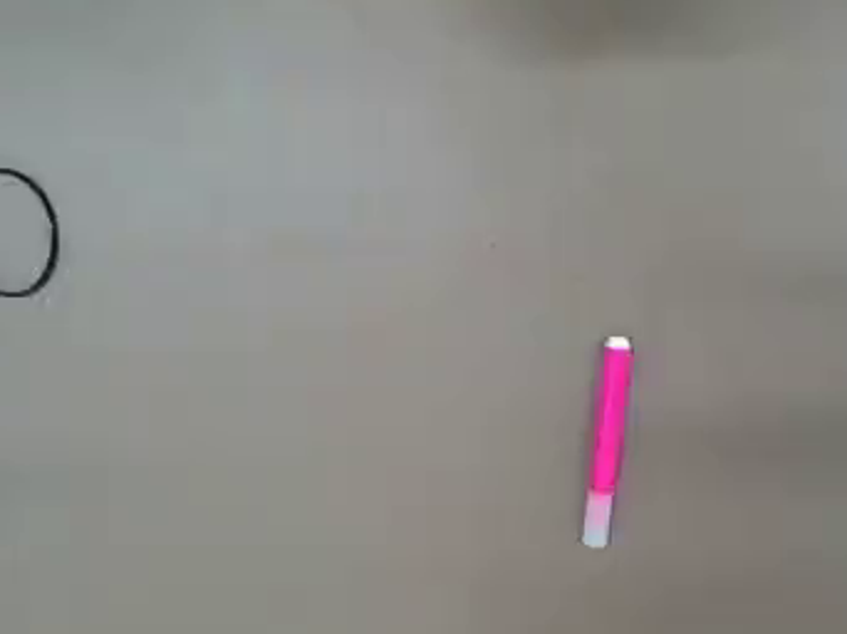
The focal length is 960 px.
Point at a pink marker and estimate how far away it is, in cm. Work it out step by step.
Position in the image: (620, 350)
Endpoints: (594, 548), (620, 337)
Size in pixels = sqrt((620 - 594)^2 + (548 - 337)^2) = 213 px
True size ≈ 13.5 cm
Depth = focal length * true size / size in pixels = 960 * 13.5 / 213 = 60.8 cm
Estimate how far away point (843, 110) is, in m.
0.57
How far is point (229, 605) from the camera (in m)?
0.63
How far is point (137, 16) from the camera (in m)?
0.56
